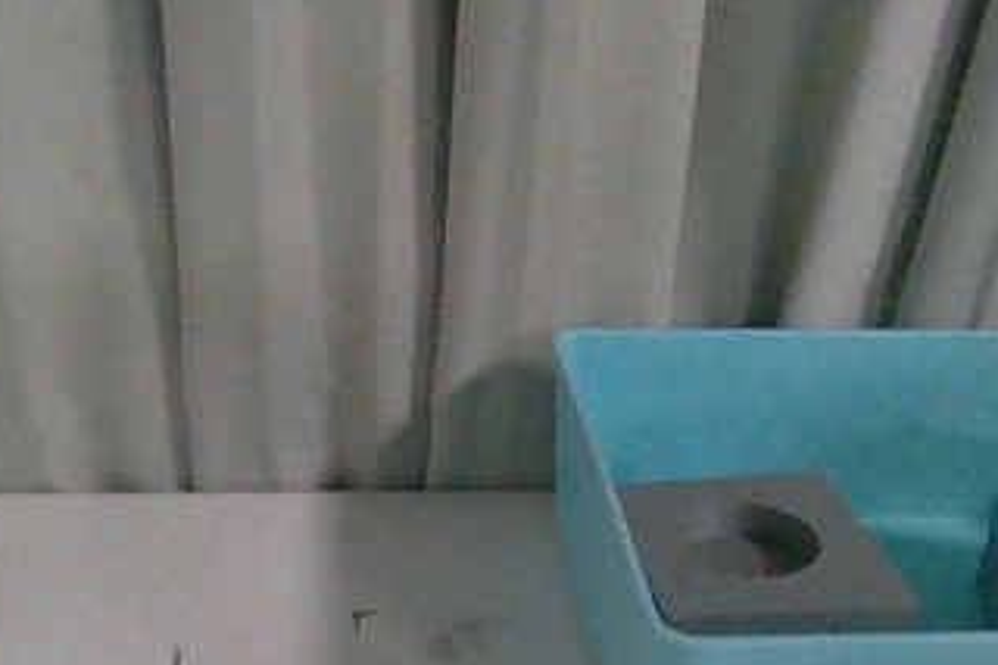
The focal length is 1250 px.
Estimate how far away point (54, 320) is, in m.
0.58
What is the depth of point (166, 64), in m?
0.51
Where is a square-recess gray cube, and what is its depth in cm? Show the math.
Location: (737, 554)
Edge pixels: (639, 559), (883, 550)
Size in the image = √((883 - 639)² + (559 - 550)²) = 244 px
Real size ≈ 8.9 cm
Depth = focal length × real size / size in the image = 1250 × 8.9 / 244 = 45.6 cm
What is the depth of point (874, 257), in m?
0.58
